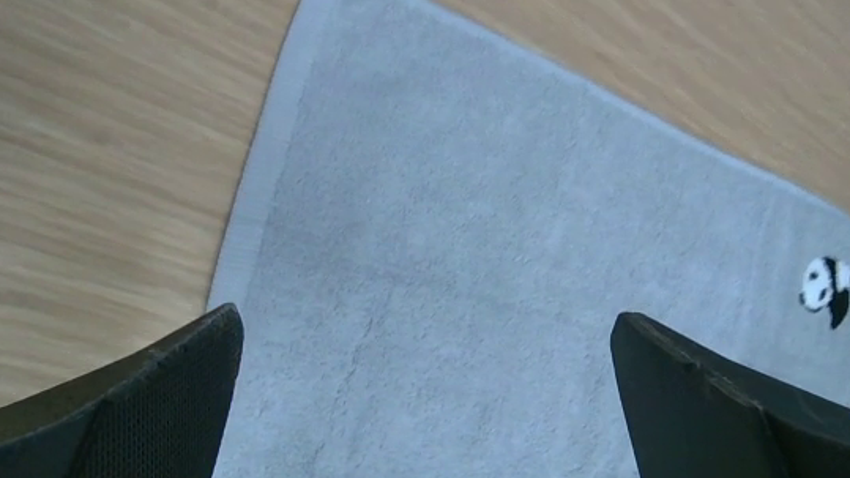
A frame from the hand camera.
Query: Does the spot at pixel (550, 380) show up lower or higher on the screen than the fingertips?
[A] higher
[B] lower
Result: [B]
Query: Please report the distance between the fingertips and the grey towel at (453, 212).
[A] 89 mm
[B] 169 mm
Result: [B]
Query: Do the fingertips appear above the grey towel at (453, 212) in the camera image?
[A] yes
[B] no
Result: [B]
